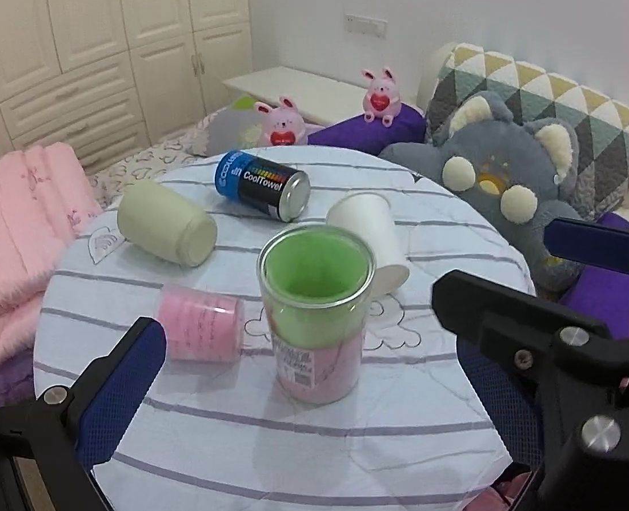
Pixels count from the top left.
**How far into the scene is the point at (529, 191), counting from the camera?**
71.1cm.

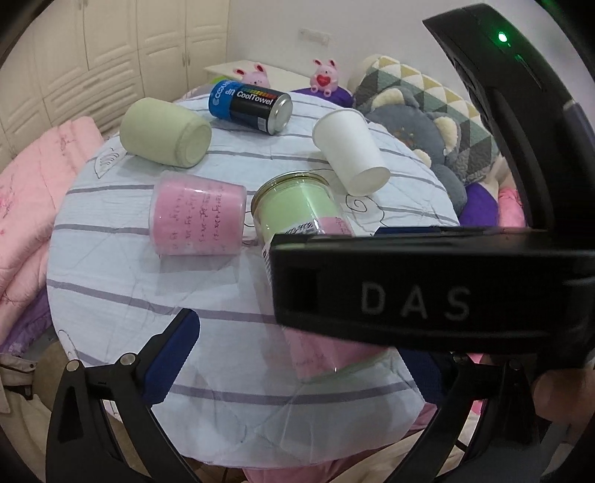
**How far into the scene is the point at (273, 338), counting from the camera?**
15.1cm.

